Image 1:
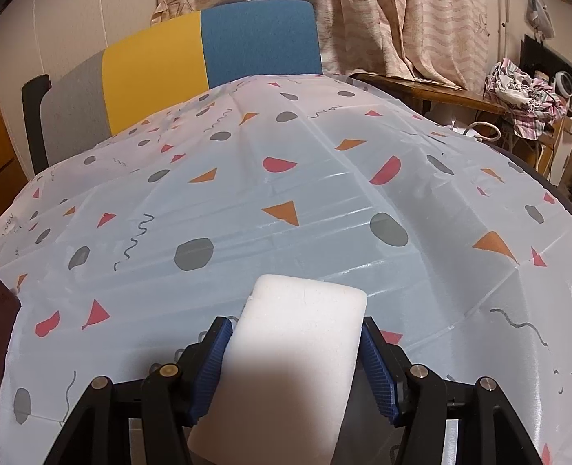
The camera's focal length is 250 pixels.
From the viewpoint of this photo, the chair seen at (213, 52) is 24.7 in away.
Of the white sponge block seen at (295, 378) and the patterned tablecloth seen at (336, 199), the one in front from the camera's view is the white sponge block.
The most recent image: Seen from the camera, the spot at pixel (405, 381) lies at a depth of 2.6 in.
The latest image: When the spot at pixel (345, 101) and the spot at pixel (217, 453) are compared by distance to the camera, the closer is the spot at pixel (217, 453).
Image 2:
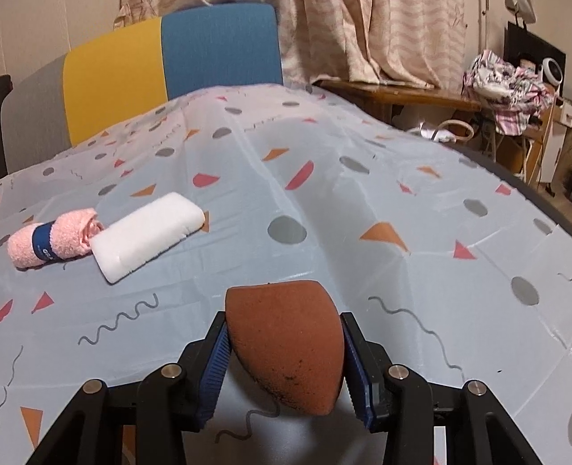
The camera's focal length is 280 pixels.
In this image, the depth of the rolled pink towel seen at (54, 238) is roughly 7.4 in.
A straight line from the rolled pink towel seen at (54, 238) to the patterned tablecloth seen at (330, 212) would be 9.9 in long.
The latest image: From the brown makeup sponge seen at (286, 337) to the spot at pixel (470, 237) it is 7.8 in.
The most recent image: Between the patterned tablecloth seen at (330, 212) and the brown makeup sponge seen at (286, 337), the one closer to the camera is the brown makeup sponge.
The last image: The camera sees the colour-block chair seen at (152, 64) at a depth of 26.6 in.
